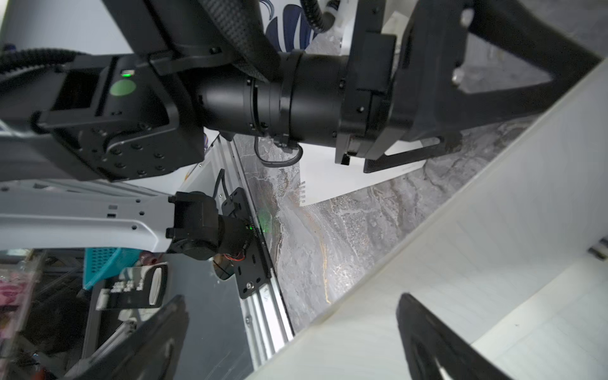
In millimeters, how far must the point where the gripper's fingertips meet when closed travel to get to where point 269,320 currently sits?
290

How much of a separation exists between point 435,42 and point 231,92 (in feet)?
0.377

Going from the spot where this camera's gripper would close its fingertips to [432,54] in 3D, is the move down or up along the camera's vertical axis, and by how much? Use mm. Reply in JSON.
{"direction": "up", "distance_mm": 101}

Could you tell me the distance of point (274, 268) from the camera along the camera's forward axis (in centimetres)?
36.6

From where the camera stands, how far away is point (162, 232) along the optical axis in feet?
0.898

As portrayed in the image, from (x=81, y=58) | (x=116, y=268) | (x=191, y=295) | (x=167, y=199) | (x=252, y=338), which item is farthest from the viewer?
(x=116, y=268)

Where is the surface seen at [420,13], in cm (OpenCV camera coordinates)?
(5.2, -6.7, 8.8)

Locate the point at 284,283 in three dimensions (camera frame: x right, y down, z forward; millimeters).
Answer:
(-18, 146, 343)

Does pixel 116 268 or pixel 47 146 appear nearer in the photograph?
pixel 47 146

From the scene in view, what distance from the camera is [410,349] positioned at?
0.087m

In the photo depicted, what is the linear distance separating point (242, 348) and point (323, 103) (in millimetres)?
391

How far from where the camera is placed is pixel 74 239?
0.755 ft

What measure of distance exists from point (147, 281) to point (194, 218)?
0.404 meters

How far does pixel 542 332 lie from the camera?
0.576ft

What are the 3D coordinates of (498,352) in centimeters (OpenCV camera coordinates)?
(17.8, 13.5, 18.7)

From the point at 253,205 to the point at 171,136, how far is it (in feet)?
1.008

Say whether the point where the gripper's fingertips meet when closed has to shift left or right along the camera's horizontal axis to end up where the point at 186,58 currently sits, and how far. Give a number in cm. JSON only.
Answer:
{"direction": "left", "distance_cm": 6.2}

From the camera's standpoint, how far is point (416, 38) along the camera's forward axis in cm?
8.8

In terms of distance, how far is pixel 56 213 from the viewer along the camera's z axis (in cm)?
22.0

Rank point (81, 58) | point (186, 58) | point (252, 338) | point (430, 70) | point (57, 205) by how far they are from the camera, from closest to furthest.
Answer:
1. point (430, 70)
2. point (186, 58)
3. point (81, 58)
4. point (57, 205)
5. point (252, 338)

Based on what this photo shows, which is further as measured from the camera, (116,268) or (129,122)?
(116,268)

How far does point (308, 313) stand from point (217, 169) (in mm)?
393

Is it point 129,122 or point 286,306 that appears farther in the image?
point 286,306

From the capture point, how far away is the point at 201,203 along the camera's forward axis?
1.069 feet

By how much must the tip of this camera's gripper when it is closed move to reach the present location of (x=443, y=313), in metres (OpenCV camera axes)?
(0.103, 0.032, 0.054)

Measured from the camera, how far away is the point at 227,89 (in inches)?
5.62

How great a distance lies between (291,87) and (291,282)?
28.3 centimetres
